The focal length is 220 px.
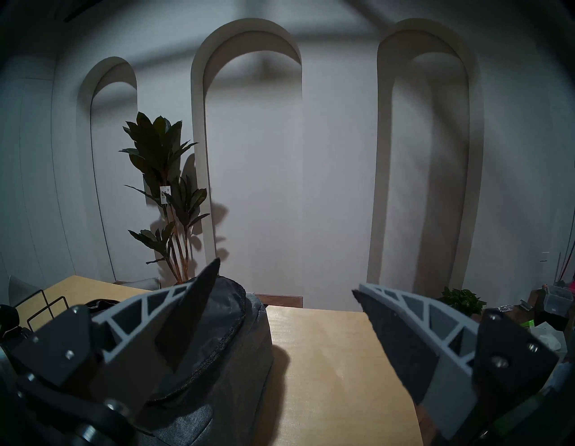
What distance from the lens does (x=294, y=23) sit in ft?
4.154

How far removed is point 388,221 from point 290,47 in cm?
152.3

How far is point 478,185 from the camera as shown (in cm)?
135.5

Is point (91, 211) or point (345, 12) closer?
point (345, 12)

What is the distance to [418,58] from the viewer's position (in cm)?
136.7

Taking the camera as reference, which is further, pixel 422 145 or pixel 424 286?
pixel 424 286

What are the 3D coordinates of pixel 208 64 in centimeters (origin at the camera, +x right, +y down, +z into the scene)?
(-60.1, -125.4, 157.3)

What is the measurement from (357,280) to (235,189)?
1210mm

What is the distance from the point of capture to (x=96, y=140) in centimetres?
183.6

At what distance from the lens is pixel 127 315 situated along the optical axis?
0.074 m

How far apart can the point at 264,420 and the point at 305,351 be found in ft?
0.567

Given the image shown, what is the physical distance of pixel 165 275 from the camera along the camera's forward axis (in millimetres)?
1870

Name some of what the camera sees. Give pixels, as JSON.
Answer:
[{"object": "bag", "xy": [218, 358]}]

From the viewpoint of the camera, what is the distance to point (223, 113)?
165.8 cm

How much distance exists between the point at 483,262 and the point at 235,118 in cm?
223.2

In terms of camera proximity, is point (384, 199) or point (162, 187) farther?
point (384, 199)

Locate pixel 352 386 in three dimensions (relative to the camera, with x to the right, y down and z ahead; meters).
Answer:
(0.126, 0.303, 0.366)

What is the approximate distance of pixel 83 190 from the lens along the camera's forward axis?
181.2 centimetres
